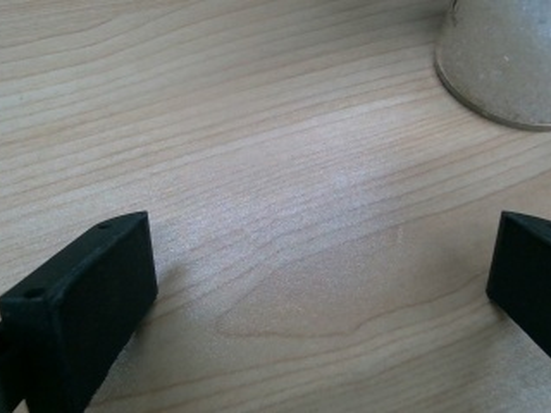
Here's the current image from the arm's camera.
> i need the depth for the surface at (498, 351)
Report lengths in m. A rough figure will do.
0.10 m
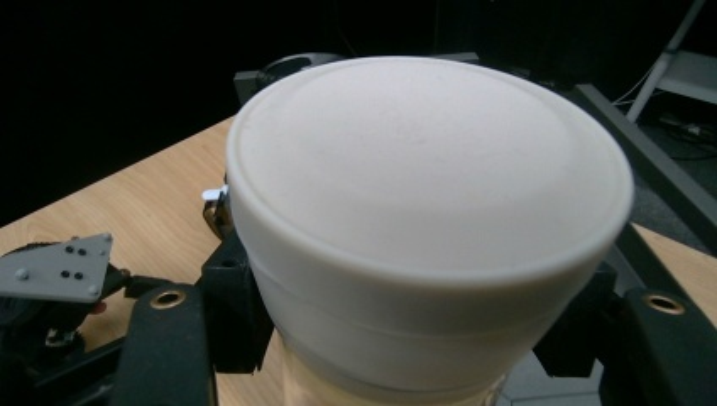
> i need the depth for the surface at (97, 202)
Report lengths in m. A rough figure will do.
0.41 m
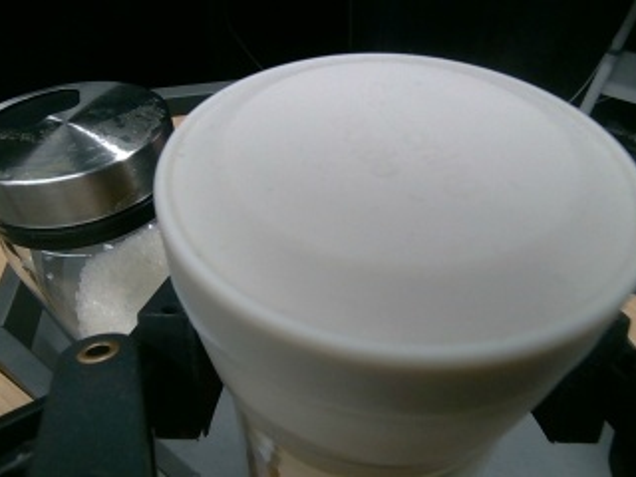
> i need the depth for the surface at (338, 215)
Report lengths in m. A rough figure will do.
0.05 m
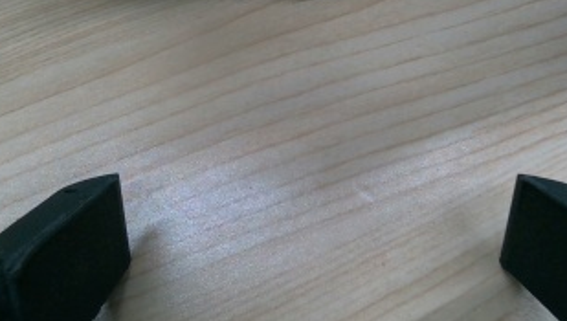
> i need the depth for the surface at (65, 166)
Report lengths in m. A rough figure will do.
0.11 m
